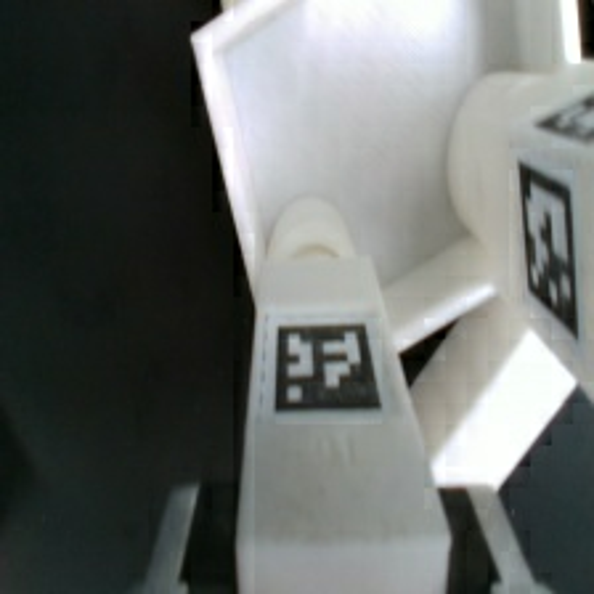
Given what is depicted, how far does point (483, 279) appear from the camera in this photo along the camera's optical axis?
14.4 cm

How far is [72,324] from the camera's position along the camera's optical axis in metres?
0.155

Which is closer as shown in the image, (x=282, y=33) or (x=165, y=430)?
(x=282, y=33)

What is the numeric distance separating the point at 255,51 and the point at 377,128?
45 millimetres

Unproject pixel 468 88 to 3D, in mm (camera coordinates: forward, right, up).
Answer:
(148, 59, 40)

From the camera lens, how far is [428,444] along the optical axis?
0.141 meters

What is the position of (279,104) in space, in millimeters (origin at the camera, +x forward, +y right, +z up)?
(147, -8, 37)

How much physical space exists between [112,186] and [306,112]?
2.74 inches

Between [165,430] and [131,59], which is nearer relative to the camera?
[131,59]

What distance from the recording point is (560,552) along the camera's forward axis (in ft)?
0.593

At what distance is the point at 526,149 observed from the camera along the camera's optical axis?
108 mm

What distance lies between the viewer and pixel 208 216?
15.1 cm

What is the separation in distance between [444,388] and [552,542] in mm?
78

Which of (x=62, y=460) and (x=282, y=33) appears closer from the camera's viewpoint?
(x=282, y=33)

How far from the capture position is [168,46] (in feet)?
0.464

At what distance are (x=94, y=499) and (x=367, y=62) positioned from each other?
5.54 inches

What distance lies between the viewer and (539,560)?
18.1 cm

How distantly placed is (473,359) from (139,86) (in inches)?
4.95

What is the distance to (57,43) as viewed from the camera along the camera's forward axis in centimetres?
14.0

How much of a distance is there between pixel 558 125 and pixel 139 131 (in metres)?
0.127

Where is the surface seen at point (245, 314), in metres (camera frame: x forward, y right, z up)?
(0.157, -0.021, -0.005)
